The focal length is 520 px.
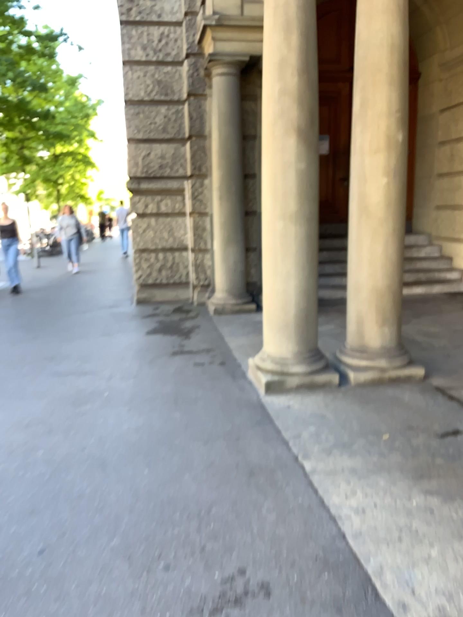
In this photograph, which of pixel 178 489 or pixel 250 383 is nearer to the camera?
pixel 178 489

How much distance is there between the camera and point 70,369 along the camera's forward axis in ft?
15.1

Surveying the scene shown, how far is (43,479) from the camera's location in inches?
108

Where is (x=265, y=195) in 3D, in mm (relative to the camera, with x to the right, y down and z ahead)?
(233, -792, 3695)

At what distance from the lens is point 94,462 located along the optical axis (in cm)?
290

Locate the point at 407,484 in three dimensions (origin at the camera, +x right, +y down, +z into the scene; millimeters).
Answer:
(850, 864, 2527)

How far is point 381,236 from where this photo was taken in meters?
3.82

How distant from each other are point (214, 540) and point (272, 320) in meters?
1.95

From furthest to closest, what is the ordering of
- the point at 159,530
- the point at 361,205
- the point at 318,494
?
the point at 361,205
the point at 318,494
the point at 159,530

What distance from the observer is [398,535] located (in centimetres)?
215

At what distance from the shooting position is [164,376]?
170 inches

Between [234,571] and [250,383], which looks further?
[250,383]

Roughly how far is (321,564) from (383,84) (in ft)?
10.3

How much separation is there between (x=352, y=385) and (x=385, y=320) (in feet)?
1.83

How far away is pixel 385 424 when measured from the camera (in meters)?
3.22

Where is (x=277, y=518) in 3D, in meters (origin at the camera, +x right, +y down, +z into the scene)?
(0.20, 0.93, 2.30)

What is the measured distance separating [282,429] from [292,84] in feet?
7.56

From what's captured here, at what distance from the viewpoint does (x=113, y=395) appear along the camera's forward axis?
393 cm

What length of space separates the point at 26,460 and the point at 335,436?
1.79 meters

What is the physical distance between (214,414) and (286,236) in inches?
53.3

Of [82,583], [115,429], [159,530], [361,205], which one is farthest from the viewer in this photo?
[361,205]

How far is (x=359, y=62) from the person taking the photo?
3707 millimetres

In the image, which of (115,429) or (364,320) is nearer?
(115,429)
